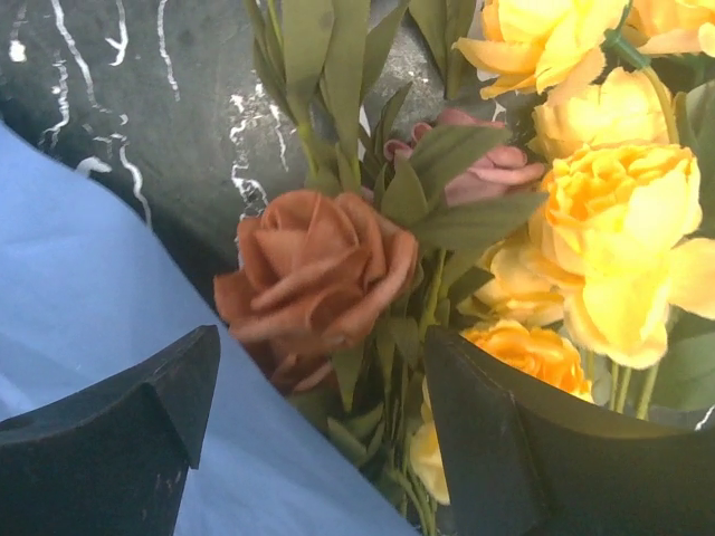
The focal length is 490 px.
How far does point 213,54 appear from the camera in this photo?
0.575 feet

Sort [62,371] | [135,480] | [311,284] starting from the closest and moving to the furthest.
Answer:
[135,480]
[311,284]
[62,371]

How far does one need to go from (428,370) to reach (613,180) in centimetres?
7.3

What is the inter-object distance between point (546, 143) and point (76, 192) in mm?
175

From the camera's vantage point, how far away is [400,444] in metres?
0.17

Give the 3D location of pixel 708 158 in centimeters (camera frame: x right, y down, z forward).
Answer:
(10.8, -3.4, 15.5)

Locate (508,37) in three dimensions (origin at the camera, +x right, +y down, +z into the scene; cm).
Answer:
(4.1, -6.2, 13.3)

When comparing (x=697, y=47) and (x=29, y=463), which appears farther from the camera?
(x=697, y=47)

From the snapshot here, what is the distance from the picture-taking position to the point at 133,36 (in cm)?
17.2

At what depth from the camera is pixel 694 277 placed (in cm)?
14.2

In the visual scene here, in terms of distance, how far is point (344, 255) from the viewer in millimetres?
113

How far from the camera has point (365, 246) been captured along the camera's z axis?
117 millimetres

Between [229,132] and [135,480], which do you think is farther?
[229,132]

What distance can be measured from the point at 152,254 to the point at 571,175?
0.15 m

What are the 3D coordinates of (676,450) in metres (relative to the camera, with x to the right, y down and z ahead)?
(0.030, 0.017, 0.047)

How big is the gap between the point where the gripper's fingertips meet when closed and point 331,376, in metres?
0.02

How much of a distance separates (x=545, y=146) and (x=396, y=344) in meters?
0.08

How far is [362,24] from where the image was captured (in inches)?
5.19

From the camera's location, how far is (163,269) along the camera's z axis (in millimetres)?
196

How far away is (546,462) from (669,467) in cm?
2.1

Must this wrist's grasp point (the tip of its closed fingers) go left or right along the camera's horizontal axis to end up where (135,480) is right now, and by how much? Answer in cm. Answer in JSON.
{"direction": "left", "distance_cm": 2.1}

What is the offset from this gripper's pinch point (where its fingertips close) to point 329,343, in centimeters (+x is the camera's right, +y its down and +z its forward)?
(1.0, -0.1, -2.9)

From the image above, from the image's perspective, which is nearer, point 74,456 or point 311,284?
point 74,456

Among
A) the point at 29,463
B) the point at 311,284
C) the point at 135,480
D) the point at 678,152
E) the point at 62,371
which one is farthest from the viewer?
the point at 62,371

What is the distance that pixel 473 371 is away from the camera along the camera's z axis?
0.10 metres

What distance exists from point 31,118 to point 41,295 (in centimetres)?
7.2

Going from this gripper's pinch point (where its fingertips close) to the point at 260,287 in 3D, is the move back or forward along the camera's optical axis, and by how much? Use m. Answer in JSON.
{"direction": "back", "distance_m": 0.031}
